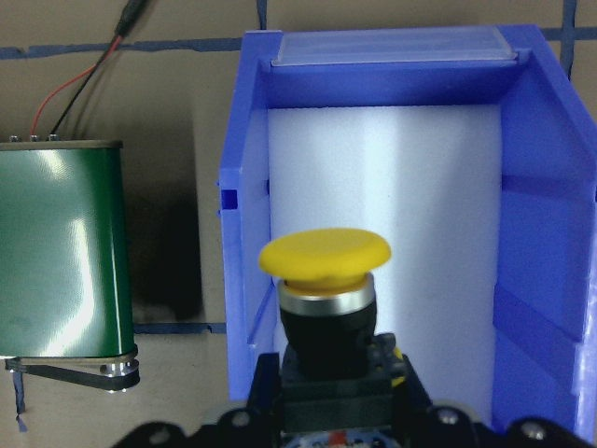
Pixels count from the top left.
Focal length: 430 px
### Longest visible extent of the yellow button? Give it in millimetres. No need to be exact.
40

